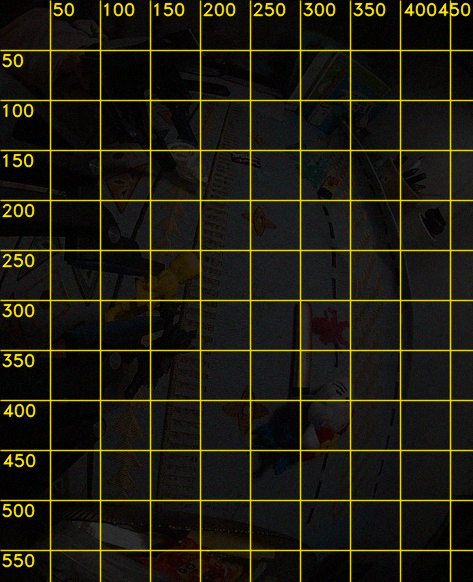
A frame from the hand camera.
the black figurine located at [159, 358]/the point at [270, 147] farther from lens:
The point at [270, 147].
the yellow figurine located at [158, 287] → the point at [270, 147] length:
35 cm.
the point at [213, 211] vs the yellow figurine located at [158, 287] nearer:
The yellow figurine located at [158, 287].
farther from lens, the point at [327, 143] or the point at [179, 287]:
The point at [327, 143].
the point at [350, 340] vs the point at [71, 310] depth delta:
7 cm.
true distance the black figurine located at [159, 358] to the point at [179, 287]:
9 cm.
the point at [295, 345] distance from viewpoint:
20 cm.
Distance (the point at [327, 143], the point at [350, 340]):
43 cm.
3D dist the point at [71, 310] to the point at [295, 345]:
21 cm.
